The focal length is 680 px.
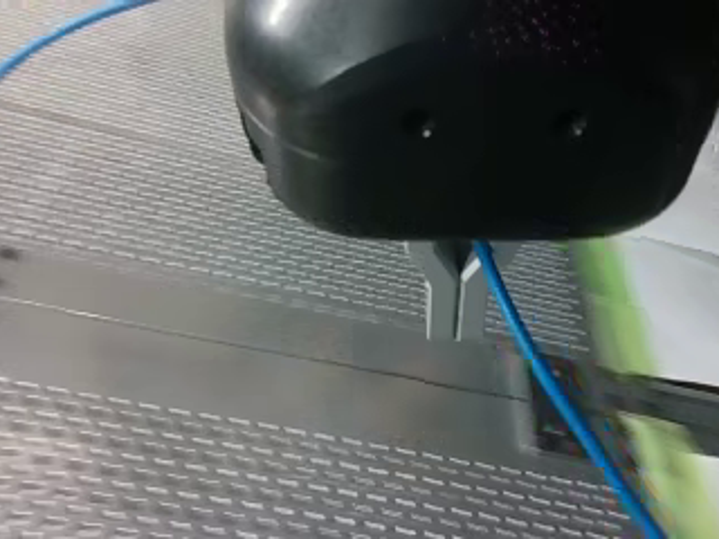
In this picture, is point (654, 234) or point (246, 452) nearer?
point (246, 452)

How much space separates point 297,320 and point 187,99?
0.32m

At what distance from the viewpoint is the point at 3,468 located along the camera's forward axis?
43.2cm

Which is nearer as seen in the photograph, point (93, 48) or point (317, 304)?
point (317, 304)

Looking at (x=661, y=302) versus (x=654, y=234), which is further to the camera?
(x=654, y=234)

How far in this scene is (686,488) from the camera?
1.671 feet

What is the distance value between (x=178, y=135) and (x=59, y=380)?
0.31 meters

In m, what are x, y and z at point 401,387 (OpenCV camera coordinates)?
(0.033, 0.093, 0.533)

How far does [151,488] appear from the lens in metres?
0.44

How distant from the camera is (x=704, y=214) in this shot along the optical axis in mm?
821

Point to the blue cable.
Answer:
(556,394)

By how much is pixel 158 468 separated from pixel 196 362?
3.49 inches

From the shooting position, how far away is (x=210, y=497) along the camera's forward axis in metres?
0.44

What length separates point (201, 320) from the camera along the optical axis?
0.55 m

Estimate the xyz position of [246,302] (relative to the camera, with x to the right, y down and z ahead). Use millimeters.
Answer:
(-93, 27, 567)

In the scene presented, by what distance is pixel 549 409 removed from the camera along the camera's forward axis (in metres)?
0.54

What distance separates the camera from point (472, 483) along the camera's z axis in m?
0.48

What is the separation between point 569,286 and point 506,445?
21.4 centimetres
